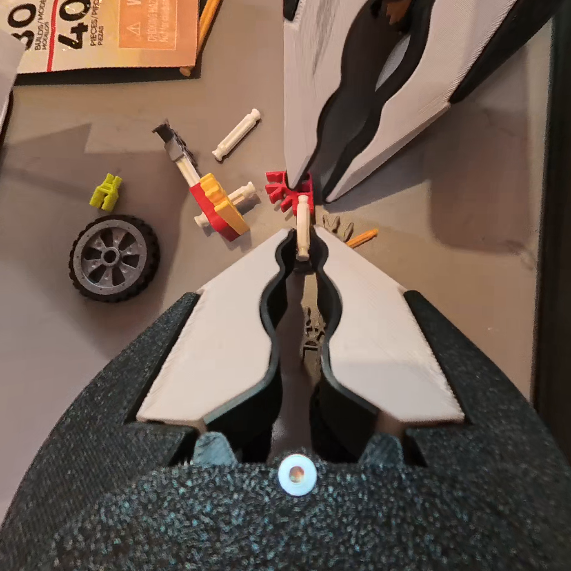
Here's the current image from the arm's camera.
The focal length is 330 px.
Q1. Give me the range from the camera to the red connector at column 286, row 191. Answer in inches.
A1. About 6.4 in from the camera.

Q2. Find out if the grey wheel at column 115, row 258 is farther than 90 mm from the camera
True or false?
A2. true

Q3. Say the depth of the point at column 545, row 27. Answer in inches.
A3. It's 6.1 in away.

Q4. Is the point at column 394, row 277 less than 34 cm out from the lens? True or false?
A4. true

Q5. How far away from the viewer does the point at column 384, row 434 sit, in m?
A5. About 0.061 m.

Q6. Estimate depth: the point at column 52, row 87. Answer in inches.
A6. That's 7.6 in.

